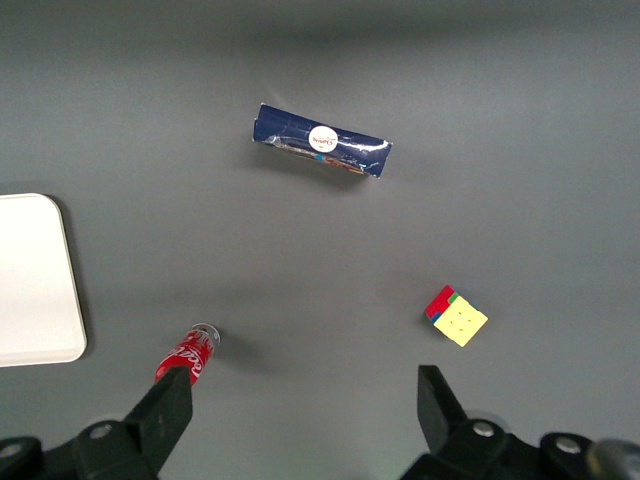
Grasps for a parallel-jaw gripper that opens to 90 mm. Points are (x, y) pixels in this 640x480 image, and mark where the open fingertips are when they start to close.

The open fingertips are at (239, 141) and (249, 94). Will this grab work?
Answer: No

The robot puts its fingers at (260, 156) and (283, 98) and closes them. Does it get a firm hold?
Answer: No

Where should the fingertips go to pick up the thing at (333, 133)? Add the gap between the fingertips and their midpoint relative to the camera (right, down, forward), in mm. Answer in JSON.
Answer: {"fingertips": [[313, 164], [327, 116]], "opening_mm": 57, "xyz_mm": [-5, -118, 453]}

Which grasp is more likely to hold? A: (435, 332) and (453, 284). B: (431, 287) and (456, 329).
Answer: A

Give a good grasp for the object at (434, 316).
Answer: [[448, 342], [462, 285]]

